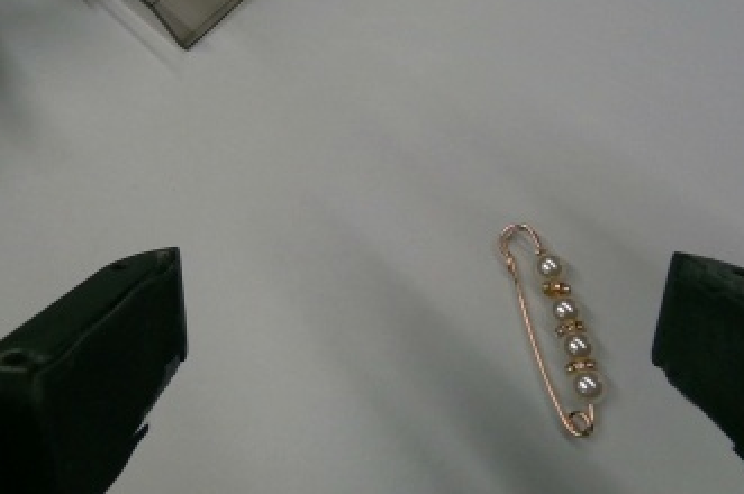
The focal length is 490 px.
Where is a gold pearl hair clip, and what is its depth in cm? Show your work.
Position in the image: (581, 367)
Endpoints: (522, 226), (590, 435)
Apparent span = √((590 − 522)² + (435 − 226)²) = 220 px
True span ≈ 7.4 cm
Distance = focal length × true span ÷ apparent span = 490 × 7.4 ÷ 220 = 16.5 cm
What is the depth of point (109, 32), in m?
0.305
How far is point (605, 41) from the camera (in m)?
0.215
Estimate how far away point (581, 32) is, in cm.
22.1
